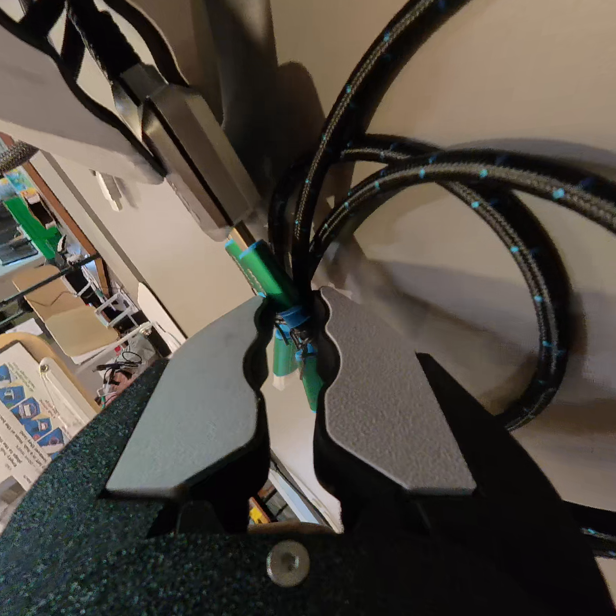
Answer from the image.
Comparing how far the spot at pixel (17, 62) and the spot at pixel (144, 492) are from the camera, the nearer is the spot at pixel (144, 492).
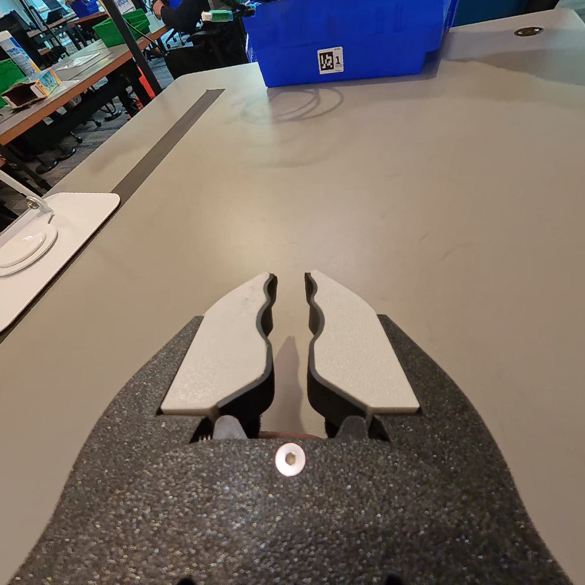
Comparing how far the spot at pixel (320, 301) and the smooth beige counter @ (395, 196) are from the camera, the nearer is the spot at pixel (320, 301).
